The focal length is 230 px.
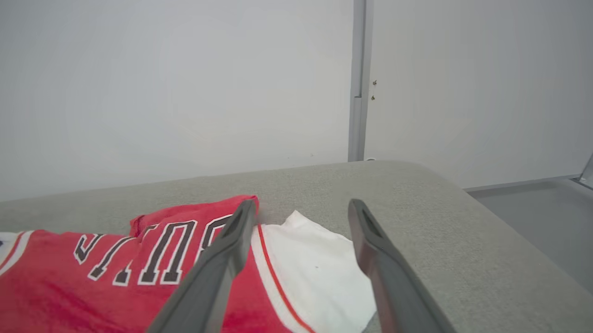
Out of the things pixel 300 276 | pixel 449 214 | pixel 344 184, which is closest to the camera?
pixel 300 276

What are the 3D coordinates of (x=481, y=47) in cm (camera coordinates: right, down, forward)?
(50.4, -32.0, 59.7)

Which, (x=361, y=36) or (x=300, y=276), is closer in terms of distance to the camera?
(x=300, y=276)

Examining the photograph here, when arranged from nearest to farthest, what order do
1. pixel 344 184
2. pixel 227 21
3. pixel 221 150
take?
pixel 344 184, pixel 227 21, pixel 221 150

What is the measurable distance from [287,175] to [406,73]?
443mm

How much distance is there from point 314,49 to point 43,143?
66.5 centimetres

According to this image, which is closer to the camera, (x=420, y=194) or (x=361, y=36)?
(x=420, y=194)

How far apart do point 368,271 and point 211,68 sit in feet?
1.752

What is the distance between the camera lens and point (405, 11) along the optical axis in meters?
0.535

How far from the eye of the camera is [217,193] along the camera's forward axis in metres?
0.368

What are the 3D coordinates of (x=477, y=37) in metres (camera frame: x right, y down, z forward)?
(0.485, -0.341, 0.584)

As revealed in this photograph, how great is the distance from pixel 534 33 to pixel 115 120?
44.11 inches

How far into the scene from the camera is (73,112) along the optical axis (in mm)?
493

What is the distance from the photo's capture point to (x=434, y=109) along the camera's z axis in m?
0.650

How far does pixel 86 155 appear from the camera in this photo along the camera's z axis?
534mm

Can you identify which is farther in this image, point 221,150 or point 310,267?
point 221,150

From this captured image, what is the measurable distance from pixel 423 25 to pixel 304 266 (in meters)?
0.638

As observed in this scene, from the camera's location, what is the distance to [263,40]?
49.4 centimetres

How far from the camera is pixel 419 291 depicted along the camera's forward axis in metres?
0.061

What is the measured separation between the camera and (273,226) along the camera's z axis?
0.264 metres

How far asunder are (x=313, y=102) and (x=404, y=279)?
0.536 metres

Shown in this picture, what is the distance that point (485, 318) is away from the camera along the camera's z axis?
7.12 inches

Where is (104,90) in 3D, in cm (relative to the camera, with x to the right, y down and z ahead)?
(-41.4, -16.4, 48.4)
